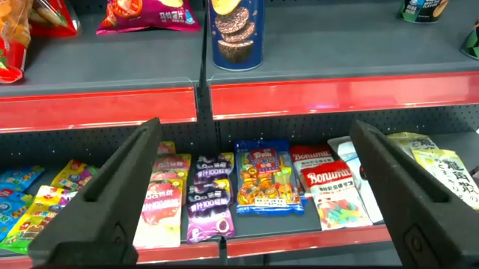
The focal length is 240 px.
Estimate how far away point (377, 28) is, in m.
0.392
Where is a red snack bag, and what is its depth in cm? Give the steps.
Location: (133, 15)
Edge pixels: (106, 17), (193, 14)
Apparent size = √((193 - 106)² + (17 - 14)²) = 87 px
Real size ≈ 13.9 cm
Distance from the camera = focal length × real size / apparent size = 240 × 13.9 / 87 = 38.3 cm
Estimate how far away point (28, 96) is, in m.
0.265
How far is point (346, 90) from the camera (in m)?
0.282
